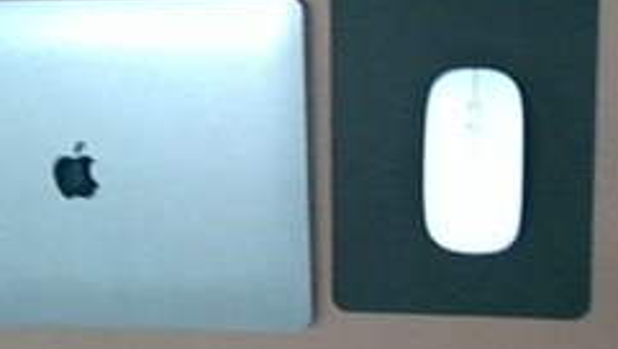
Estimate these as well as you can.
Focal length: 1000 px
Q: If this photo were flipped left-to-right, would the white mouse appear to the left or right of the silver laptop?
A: left
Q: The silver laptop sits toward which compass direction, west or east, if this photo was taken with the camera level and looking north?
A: west
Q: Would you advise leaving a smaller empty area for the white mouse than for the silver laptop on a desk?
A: yes
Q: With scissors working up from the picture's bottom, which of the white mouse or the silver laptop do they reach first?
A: the silver laptop
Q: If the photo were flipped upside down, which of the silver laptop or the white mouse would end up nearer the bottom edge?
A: the white mouse
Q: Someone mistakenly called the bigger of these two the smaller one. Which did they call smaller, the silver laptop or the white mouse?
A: the silver laptop
